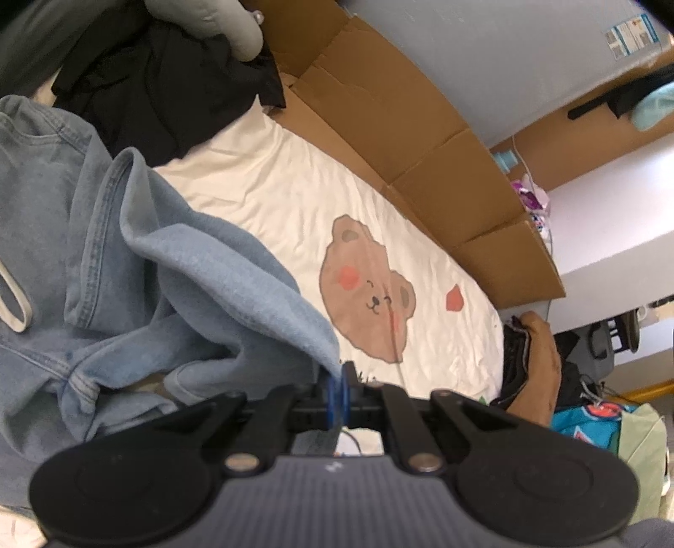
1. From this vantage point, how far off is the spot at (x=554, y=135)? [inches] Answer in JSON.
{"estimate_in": 21}
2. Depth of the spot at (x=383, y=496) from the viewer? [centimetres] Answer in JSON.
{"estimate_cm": 5}
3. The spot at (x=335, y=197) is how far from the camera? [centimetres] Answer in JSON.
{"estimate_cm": 47}
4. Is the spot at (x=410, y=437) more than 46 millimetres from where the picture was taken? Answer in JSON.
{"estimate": true}
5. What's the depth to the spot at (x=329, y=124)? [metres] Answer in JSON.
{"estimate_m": 0.60}
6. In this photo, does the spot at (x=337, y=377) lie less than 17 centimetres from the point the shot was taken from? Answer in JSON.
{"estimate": true}
